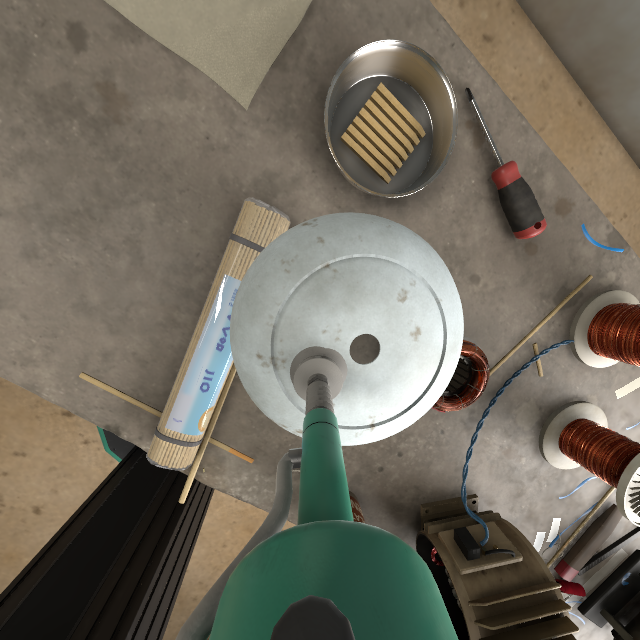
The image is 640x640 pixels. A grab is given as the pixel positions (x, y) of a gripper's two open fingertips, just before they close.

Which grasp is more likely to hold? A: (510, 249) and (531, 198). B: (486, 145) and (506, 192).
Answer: A

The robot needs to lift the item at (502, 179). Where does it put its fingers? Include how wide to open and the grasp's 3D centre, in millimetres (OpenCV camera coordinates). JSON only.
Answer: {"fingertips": [[479, 185], [518, 162]], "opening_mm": 60, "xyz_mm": [235, -192, 323]}

